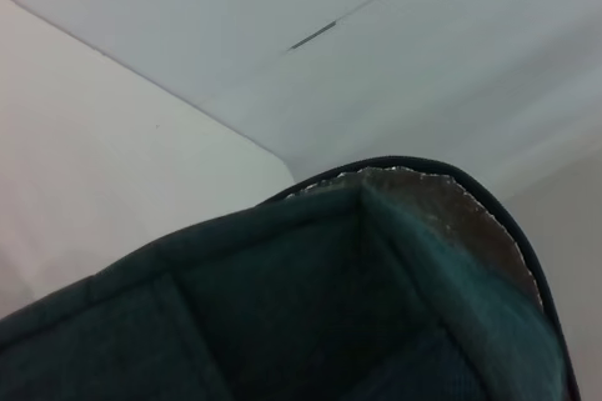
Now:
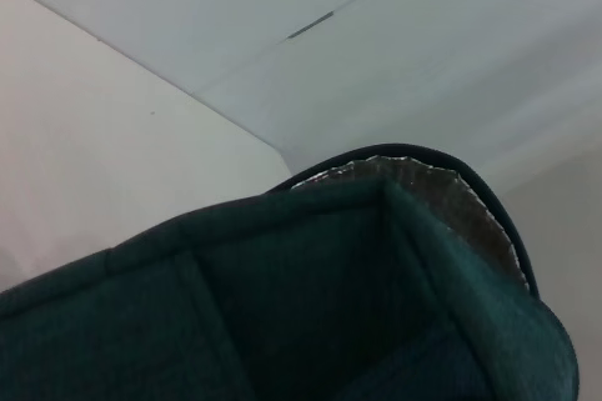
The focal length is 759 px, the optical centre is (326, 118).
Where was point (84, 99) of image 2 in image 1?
[87, 114]
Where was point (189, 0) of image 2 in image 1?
[191, 13]
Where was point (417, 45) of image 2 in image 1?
[420, 52]
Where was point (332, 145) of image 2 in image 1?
[337, 152]
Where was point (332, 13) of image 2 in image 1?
[335, 22]
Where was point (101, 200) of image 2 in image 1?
[106, 216]
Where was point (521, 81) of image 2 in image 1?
[525, 86]
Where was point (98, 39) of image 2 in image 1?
[101, 53]
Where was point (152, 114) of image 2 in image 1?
[156, 127]
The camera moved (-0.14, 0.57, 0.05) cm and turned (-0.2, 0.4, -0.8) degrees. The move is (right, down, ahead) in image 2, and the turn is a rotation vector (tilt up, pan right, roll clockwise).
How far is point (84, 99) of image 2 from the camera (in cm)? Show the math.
Same point in image 1: (87, 114)
Lens distortion: small
With the camera's turn undone = (87, 114) rotated by (0.2, -0.4, 0.8) degrees = (81, 108)
Parallax in y = 108 − 99 = 9 px, too small to triangulate
Estimated depth ≈ 47.6 cm
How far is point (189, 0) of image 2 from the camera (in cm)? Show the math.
Same point in image 1: (191, 13)
Lens distortion: small
With the camera's turn undone = (191, 13) rotated by (0.2, -0.4, 0.8) degrees = (187, 8)
Parallax in y = 8 − 0 = 8 px, too small to triangulate
Estimated depth ≈ 54.1 cm
